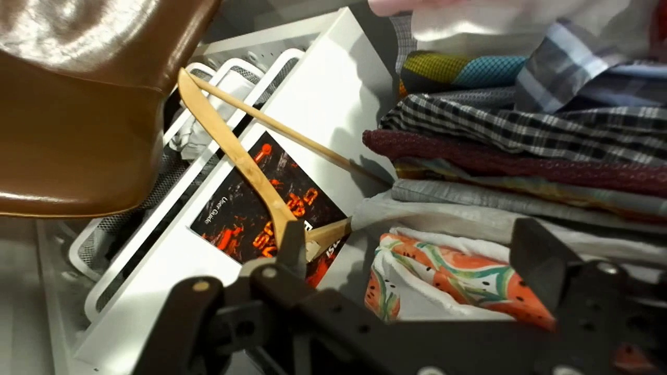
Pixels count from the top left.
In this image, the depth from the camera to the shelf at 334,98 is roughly 506 mm.
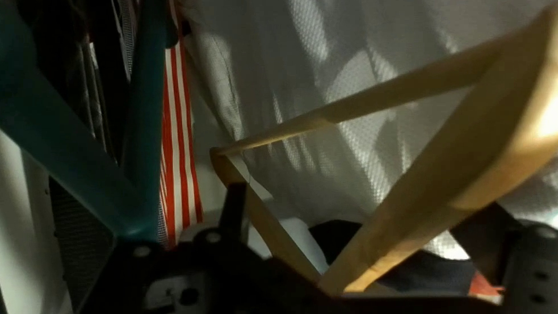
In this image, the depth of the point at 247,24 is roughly 360 mm.
